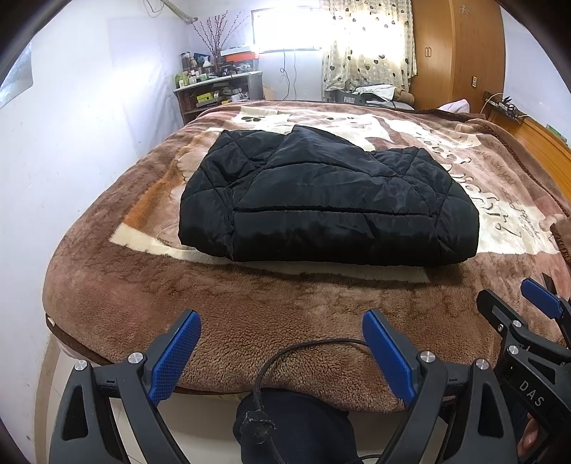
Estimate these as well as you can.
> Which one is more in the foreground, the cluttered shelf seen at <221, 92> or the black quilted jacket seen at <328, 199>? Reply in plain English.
That would be the black quilted jacket.
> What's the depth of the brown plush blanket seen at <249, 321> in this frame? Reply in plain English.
The camera is 25.0 cm from the brown plush blanket seen at <249, 321>.
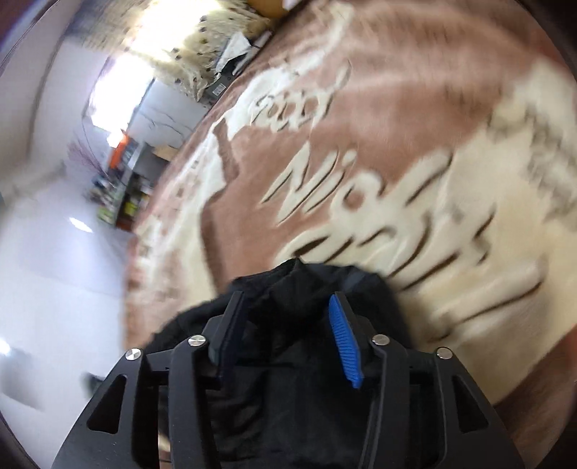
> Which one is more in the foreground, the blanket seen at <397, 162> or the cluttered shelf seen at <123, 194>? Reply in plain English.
That would be the blanket.
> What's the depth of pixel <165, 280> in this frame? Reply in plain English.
The camera is 60.7 cm from pixel <165, 280>.
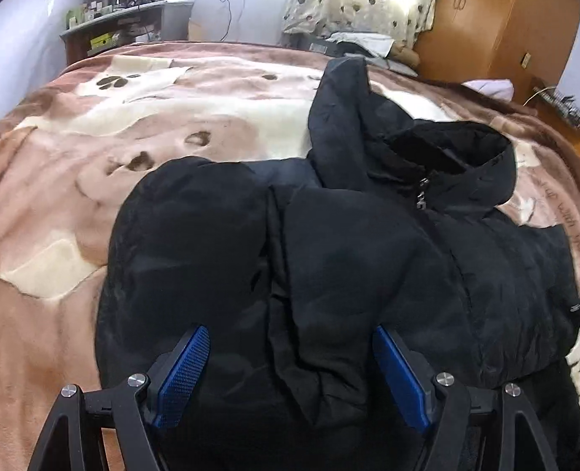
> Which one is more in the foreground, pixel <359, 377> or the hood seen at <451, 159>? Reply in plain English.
That would be pixel <359, 377>.
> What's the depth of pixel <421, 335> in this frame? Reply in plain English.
The camera is 10.7 cm from pixel <421, 335>.
